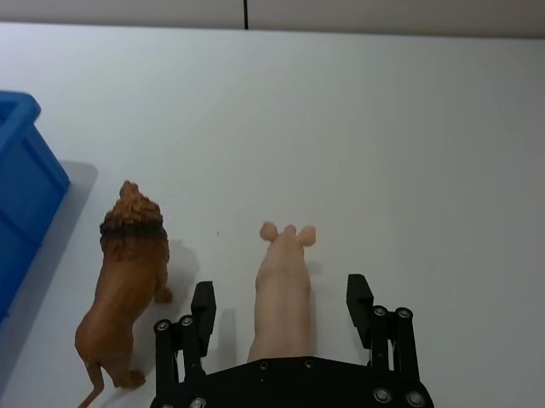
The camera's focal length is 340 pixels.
The spot at (463, 347) is how far from the camera, in cm? Number only. Answer: 19.1
Compared with the spot at (330, 178), is the spot at (155, 304) farther from the camera? (Y/N) Answer: N
Between the spot at (518, 193) and the spot at (100, 141), how far is it, in cm? Number only. Answer: 34.7
The spot at (518, 193) — depth, in cm? Number only. Answer: 26.0
At what distance from the camera does the spot at (351, 369) appear, in cm? Number only. Answer: 10.8
Estimate the real-world distance between the spot at (351, 369) and the spot at (330, 178). Answer in cm. Number only. Answer: 17.7
Let me know the depth of the spot at (100, 141). Answer in cm. Number only. Answer: 29.1
Is the camera more than 30 centimetres away from the spot at (55, 328)? (Y/N) Answer: N
